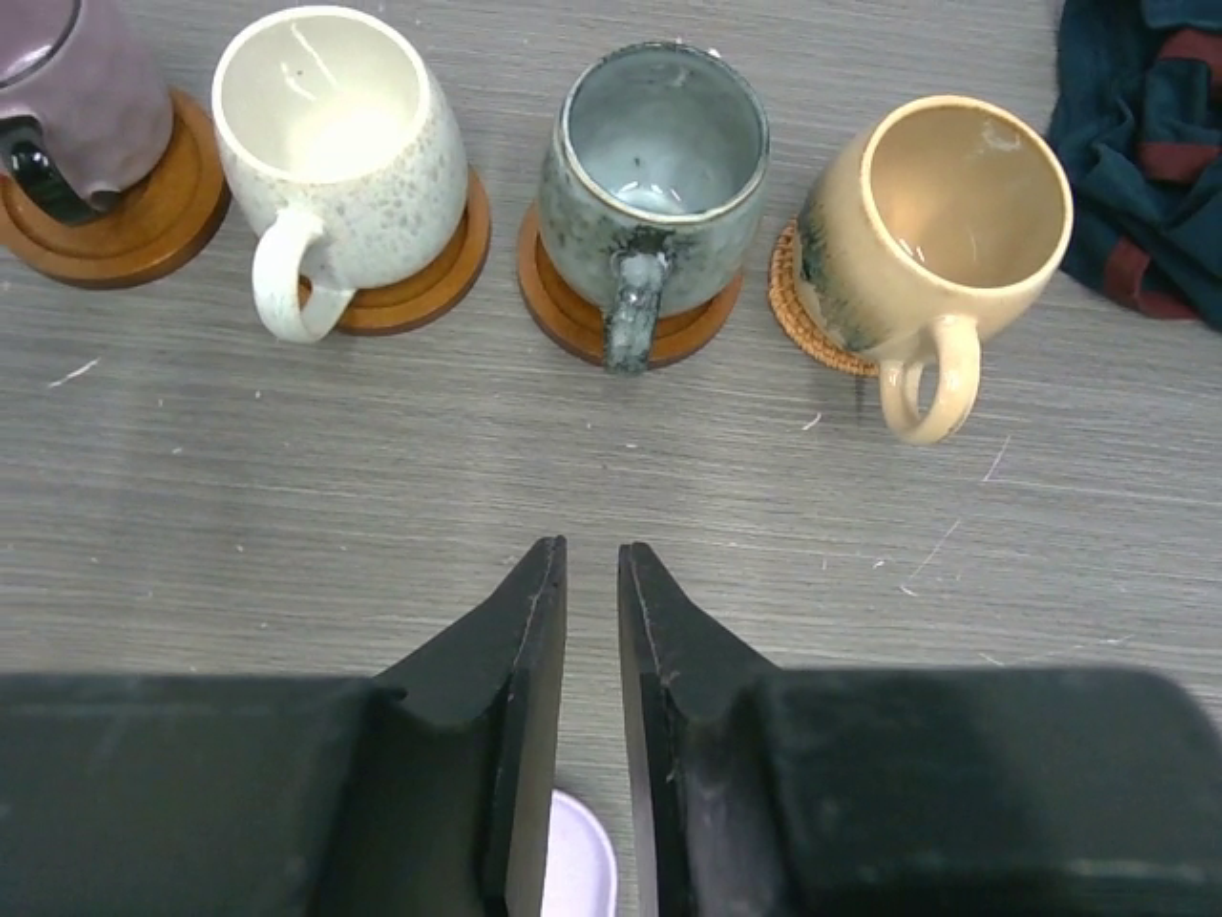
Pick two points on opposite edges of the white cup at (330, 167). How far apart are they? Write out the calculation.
True size ≈ 9.0 cm
Edge pixels: (231, 191), (459, 137)
Size in the image = √((459 - 231)² + (191 - 137)²) = 234 px
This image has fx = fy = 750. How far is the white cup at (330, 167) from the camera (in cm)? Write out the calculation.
Depth = focal length × true size / size in the image = 750 × 9.0 / 234 = 28.8 cm
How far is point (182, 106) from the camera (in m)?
0.361
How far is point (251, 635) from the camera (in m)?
0.317
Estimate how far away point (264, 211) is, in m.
0.279
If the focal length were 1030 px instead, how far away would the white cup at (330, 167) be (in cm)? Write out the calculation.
Depth = focal length × true size / size in the image = 1030 × 9.0 / 234 = 39.6 cm
